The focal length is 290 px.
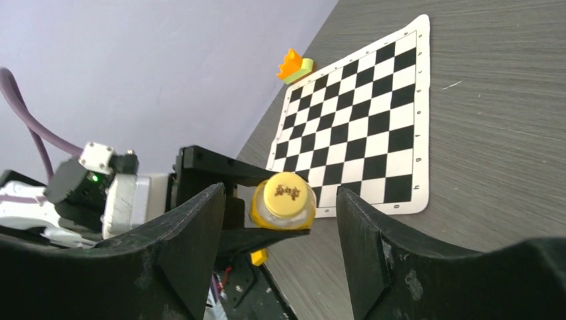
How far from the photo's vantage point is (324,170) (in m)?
0.478

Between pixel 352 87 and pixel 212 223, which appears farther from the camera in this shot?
pixel 352 87

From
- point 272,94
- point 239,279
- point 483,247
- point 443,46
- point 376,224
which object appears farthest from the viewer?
point 272,94

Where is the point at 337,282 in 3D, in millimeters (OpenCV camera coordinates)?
(68, 156, 369)

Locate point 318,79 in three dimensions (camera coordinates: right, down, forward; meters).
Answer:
(0.072, -0.174, 0.618)

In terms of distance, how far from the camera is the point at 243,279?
1.609 feet

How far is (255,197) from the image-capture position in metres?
0.246

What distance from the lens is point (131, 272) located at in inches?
2.40

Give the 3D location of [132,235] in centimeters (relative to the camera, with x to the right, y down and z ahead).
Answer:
(-4.5, 2.2, 8.6)

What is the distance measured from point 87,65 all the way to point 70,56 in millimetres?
32

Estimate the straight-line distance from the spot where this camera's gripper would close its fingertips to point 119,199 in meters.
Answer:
0.119

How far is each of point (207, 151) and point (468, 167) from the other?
0.908 ft

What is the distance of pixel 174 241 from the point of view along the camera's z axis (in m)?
0.085

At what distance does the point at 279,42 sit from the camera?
0.770 metres

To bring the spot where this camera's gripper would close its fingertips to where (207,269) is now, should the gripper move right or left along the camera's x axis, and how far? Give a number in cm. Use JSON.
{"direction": "left", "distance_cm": 2.9}

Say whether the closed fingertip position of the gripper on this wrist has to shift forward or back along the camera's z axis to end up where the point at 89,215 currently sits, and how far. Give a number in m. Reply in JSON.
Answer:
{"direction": "forward", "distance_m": 0.117}

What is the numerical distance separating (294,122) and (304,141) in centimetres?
7.6

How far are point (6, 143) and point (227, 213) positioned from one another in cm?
60.8

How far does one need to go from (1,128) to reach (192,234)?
73.8cm

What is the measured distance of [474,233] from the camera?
282mm

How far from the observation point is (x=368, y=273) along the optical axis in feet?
0.304

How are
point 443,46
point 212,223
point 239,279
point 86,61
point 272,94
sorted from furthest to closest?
point 272,94 > point 86,61 > point 239,279 > point 443,46 > point 212,223

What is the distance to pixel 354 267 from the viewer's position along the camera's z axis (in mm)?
110

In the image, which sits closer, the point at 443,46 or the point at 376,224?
the point at 376,224

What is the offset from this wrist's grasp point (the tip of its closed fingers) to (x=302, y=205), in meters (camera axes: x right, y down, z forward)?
(0.015, 0.013, 0.041)

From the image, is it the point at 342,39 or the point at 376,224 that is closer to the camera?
the point at 376,224

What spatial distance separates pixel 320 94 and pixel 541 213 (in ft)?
1.339
